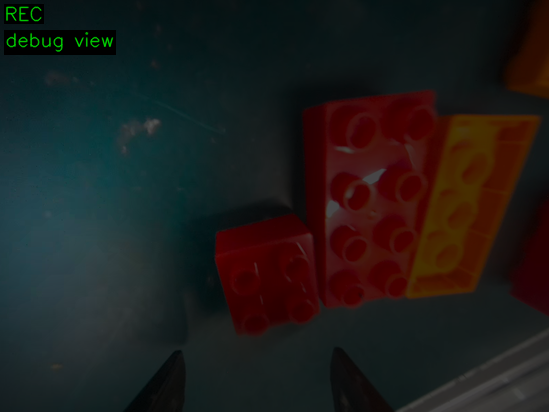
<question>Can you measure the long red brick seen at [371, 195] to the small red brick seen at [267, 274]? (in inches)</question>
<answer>1.6</answer>
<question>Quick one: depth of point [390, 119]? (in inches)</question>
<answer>2.8</answer>
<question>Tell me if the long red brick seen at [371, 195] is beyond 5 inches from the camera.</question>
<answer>no</answer>
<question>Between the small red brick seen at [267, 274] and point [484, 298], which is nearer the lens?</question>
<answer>small red brick seen at [267, 274]</answer>
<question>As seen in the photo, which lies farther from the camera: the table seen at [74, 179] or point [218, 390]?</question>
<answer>point [218, 390]</answer>
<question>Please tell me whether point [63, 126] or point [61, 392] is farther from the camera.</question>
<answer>point [61, 392]</answer>
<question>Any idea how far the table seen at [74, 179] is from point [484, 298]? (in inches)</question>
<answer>7.7</answer>
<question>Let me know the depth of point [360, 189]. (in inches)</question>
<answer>2.9</answer>
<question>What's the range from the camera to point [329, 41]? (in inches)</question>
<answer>3.0</answer>
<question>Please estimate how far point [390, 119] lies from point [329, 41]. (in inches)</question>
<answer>1.2</answer>
